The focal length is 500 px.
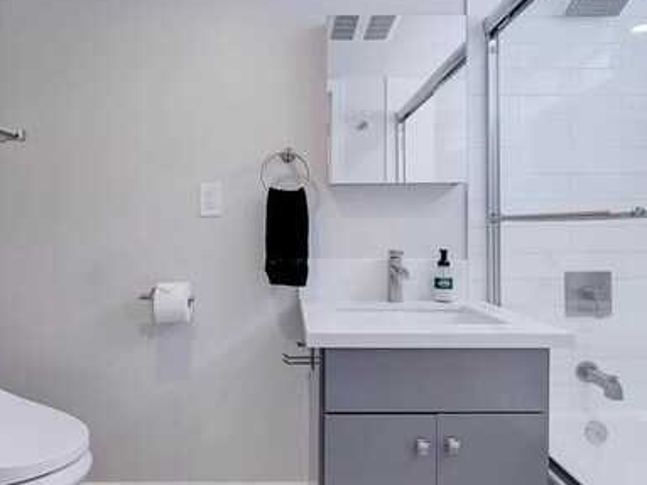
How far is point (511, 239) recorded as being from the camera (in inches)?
72.0

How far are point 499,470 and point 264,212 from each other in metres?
1.10

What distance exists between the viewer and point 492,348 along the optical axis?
4.16ft

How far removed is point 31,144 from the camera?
1760 mm

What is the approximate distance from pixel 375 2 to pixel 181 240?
45.2 inches

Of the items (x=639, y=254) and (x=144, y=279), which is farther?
(x=144, y=279)

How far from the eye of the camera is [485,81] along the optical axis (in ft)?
6.20

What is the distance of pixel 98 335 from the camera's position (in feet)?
5.96

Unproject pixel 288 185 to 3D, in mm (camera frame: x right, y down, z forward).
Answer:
(-137, -216, 1839)

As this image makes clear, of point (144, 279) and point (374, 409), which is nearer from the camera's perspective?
point (374, 409)

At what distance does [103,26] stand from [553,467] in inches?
81.1

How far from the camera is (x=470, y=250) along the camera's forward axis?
6.23 ft

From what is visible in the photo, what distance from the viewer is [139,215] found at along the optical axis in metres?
1.81

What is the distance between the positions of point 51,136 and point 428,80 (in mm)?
1400

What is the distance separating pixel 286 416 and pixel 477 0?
5.60ft

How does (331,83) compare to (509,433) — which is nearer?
(509,433)

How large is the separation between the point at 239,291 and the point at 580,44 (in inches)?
54.0

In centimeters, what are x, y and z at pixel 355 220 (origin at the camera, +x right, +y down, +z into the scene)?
(12, -8, 187)

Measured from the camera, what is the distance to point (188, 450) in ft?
6.07

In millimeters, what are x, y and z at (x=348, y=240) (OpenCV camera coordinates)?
(90, -8, 1868)

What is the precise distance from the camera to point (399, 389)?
4.14 ft
